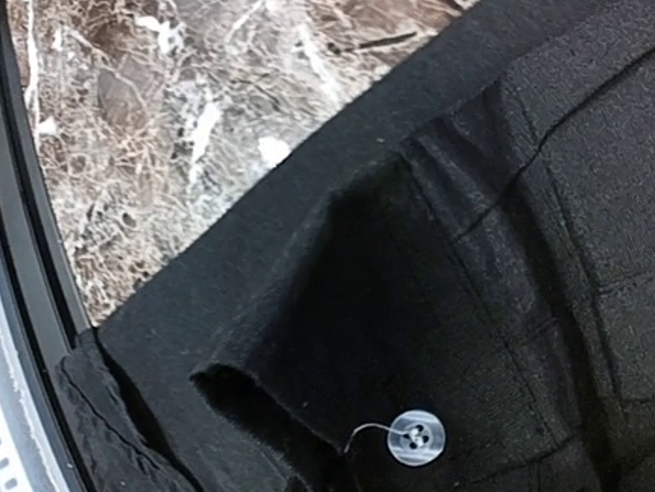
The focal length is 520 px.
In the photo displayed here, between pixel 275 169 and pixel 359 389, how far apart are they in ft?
0.213

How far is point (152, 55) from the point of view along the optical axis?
6.74 inches

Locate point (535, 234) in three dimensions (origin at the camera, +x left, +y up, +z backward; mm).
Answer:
(-45, 2, -107)

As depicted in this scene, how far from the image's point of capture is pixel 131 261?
172 millimetres

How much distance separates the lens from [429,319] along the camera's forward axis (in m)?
0.116

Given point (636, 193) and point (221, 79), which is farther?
point (221, 79)

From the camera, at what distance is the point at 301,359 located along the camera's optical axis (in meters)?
0.099

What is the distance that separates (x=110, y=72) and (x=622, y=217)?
0.180 m

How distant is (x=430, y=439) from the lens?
113 millimetres

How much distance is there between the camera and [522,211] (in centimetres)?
10.8

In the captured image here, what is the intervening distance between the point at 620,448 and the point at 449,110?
0.292 feet

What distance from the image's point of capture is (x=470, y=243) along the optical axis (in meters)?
0.113

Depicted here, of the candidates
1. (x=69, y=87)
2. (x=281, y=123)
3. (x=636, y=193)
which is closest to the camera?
(x=636, y=193)

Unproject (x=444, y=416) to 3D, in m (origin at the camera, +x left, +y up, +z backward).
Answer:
(-0.027, -0.039, -0.113)

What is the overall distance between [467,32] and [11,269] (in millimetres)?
212

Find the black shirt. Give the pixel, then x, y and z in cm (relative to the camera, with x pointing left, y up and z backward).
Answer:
[578, 223], at (-5.4, 0.4, -10.3)

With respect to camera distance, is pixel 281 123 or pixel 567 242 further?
pixel 281 123

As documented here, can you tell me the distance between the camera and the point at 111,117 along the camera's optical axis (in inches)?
7.07
